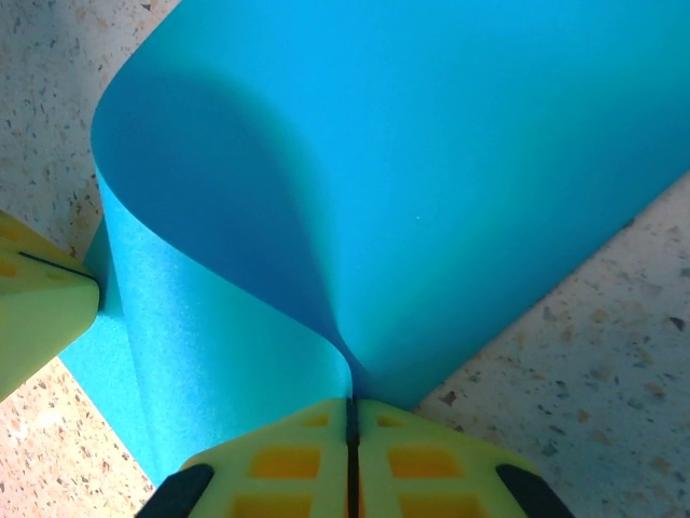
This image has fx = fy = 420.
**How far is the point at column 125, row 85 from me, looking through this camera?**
10.5 cm from the camera.

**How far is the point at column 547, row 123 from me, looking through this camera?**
6.7 cm from the camera.

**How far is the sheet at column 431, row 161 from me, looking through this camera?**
7.6 cm from the camera.

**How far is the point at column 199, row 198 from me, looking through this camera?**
10.2 cm from the camera.

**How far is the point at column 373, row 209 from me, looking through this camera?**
8.3 cm from the camera.

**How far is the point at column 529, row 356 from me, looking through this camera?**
7.6 cm from the camera.

